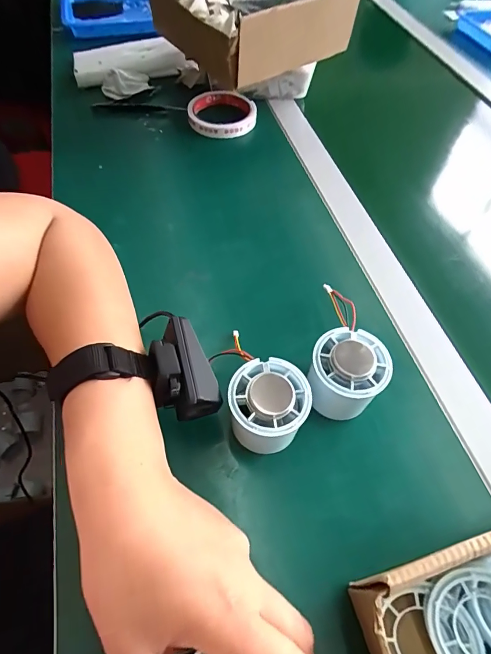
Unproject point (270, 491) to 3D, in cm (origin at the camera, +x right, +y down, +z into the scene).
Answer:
(1.8, 11.8, 27.9)

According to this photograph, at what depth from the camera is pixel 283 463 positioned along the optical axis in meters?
0.288

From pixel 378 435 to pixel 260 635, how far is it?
172 mm

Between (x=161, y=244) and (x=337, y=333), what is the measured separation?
245 mm

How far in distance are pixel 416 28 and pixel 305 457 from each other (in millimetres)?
1277

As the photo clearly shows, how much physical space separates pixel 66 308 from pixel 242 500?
193 millimetres

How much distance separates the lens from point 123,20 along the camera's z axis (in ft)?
2.181

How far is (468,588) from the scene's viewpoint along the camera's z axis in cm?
22.1

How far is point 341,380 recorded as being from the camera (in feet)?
0.882

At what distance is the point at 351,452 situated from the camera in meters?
0.296

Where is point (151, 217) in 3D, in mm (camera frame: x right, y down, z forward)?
(-107, -125, 444)

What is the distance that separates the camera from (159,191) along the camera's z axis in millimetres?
458

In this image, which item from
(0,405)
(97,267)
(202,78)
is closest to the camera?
(97,267)

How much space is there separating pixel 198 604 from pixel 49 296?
0.223 metres

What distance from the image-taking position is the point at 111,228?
16.82 inches

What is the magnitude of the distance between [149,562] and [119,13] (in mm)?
823

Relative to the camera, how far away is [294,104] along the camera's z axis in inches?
22.51

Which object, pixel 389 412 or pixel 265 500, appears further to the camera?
pixel 389 412

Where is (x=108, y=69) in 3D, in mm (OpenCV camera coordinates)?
(-190, -359, 540)

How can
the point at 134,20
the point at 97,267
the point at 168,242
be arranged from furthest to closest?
1. the point at 134,20
2. the point at 168,242
3. the point at 97,267

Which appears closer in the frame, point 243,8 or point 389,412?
point 389,412

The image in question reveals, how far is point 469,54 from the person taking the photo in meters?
0.750

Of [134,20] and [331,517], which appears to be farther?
[134,20]
